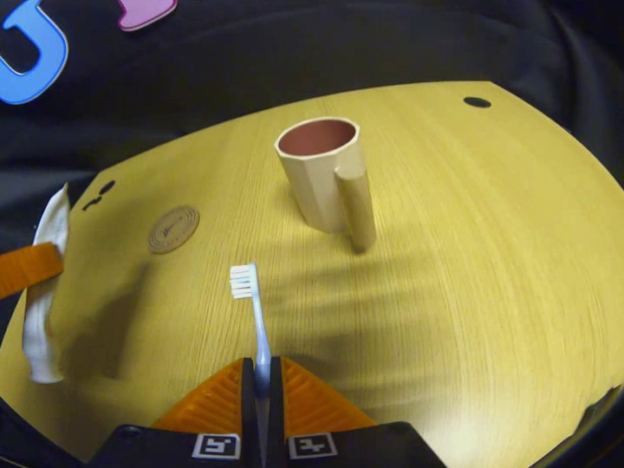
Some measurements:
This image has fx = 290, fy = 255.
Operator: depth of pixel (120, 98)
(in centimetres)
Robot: About 42.5 centimeters
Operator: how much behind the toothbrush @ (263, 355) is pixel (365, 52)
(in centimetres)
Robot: About 28.9 centimeters
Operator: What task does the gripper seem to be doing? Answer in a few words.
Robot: Putting a toothbrush in a cup
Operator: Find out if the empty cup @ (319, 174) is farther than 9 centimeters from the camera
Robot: Yes
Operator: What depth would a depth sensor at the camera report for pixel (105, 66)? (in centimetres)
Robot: About 33.6 centimeters
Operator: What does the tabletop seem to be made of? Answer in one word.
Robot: Wood
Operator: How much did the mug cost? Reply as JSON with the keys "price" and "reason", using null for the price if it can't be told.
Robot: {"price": null, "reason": "The photo doesn't show what the mug cost."}
